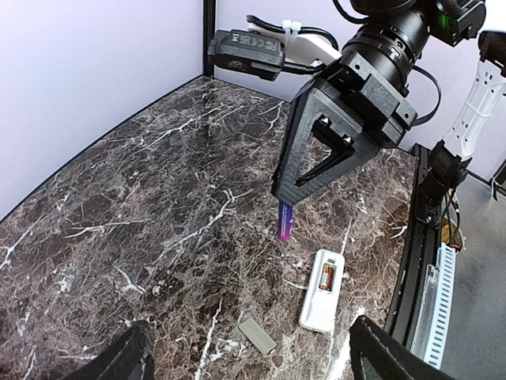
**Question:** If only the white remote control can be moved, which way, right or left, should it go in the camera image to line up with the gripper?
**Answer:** Left

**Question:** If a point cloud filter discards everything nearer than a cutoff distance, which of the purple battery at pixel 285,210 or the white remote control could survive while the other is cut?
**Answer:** The white remote control

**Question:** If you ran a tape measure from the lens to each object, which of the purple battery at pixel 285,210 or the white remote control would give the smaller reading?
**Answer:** The purple battery

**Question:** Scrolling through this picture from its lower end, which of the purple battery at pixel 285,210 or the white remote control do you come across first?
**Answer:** The white remote control

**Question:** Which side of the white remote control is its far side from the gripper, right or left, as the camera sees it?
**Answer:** Right

